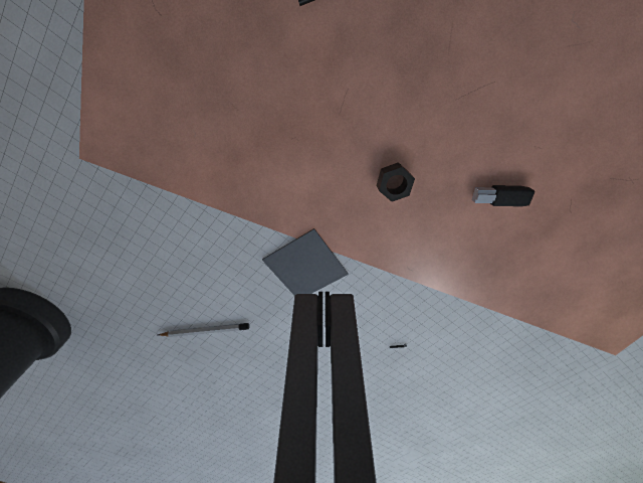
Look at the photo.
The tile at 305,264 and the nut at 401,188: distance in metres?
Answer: 0.113 m
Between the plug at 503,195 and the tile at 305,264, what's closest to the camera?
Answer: the plug
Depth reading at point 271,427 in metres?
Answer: 0.443 m
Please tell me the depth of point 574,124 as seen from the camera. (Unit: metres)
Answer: 0.233 m
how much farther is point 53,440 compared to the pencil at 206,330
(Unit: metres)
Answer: 0.123 m
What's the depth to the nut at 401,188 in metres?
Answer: 0.252 m
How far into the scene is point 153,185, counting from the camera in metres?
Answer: 0.256 m
